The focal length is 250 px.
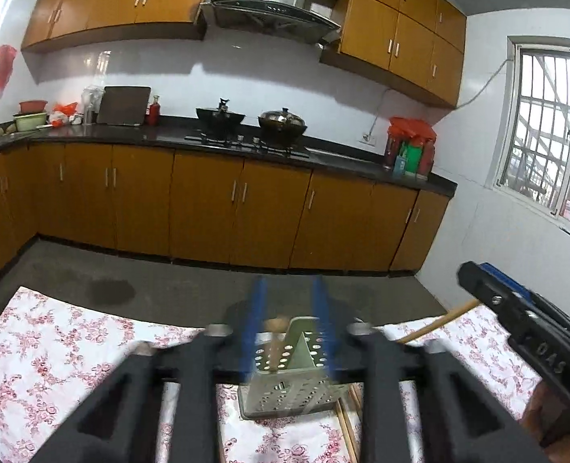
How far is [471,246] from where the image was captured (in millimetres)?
1443

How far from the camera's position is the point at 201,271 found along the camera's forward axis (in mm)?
1525

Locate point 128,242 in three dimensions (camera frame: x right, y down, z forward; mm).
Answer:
(-981, 82, 1349)

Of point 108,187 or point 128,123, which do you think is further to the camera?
point 128,123

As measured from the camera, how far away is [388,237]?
169.0cm

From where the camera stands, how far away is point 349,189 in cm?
146.7

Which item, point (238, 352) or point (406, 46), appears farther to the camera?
point (406, 46)

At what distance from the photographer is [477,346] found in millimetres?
424

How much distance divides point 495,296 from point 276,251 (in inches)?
58.41

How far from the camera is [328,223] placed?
5.076ft

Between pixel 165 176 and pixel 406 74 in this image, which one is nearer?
pixel 165 176

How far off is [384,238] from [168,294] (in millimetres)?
1457

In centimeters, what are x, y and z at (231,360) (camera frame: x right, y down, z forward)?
(-1.8, 4.4, 7.6)

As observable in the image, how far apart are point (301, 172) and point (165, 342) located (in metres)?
1.186

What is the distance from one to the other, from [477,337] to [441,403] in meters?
0.650

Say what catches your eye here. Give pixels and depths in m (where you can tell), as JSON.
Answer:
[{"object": "wooden handle", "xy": [276, 340]}, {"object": "holder", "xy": [295, 393], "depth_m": 0.232}, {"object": "wooden stick", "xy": [435, 322], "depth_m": 0.185}]

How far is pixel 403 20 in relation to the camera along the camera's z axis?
1155 millimetres

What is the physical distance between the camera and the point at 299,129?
1456mm
